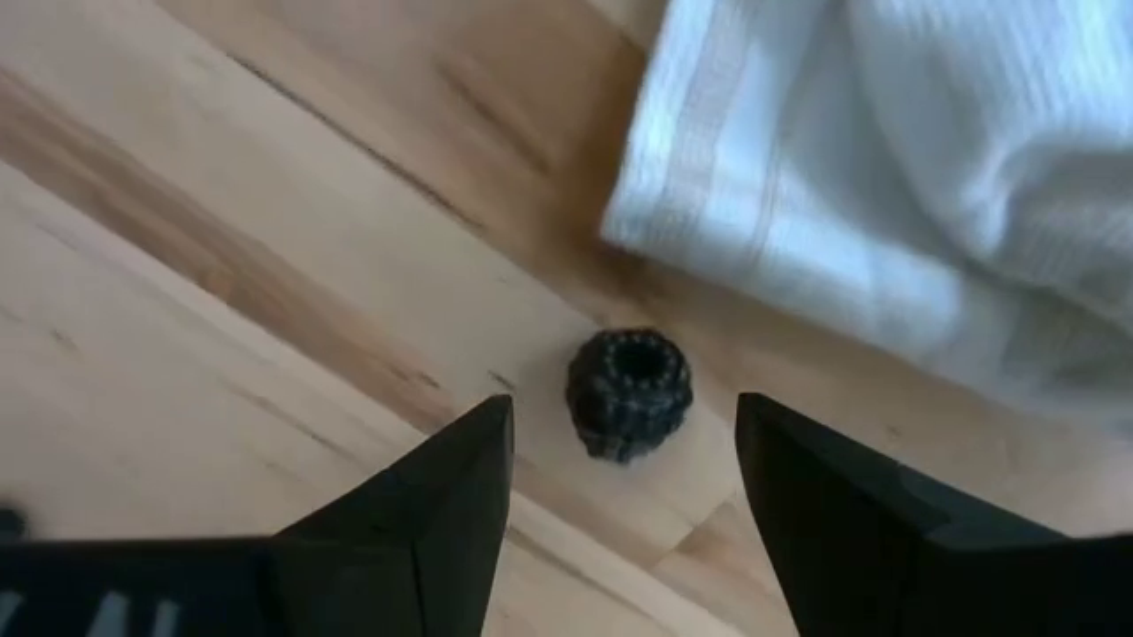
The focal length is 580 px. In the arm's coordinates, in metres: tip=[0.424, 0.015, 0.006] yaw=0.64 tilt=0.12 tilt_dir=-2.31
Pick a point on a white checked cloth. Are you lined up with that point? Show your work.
White checked cloth: at (878, 165)
Spot straight below the gripper: (632, 416)
Offset right in the picture ≈ 0.037 m
Offset up in the picture ≈ 0.048 m
Picture right, in the arm's axes = (cos(yaw), sin(yaw)) = (cos(0.64), sin(0.64)) = (0.802, 0.597)
Picture up, in the arm's axes = (-sin(yaw), cos(yaw)) = (-0.597, 0.802)
Move = offset right × picture right + offset up × picture up = 0.037 × (0.802, 0.597) + 0.048 × (-0.597, 0.802) = (0.001, 0.061) m
Goal = tip + move = (0.424, 0.015) + (0.001, 0.061) = (0.425, 0.076) m
Distance to move = √(0.001² + 0.061²) = 0.061 m
Lined up (within 0.02 m)? 0.061 ≥ 0.02, so no
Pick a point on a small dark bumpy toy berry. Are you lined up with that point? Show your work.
Small dark bumpy toy berry: at (627, 377)
Spot straight below the gripper: (632, 416)
Offset right in the picture ≈ -0.002 m
Offset up in the picture ≈ 0.011 m
Picture right, in the arm's axes = (cos(yaw), sin(yaw)) = (cos(0.64), sin(0.64)) = (0.802, 0.597)
Picture up, in the arm's axes = (-sin(yaw), cos(yaw)) = (-0.597, 0.802)
Move = offset right × picture right + offset up × picture up = -0.002 × (0.802, 0.597) + 0.011 × (-0.597, 0.802) = (-0.008, 0.008) m
Goal = tip + move = (0.424, 0.015) + (-0.008, 0.008) = (0.416, 0.023) m
Distance to move = √((-0.008)² + 0.008²) = 0.011 m
Lined up (within 0.02 m)? 0.011 < 0.02, so yes
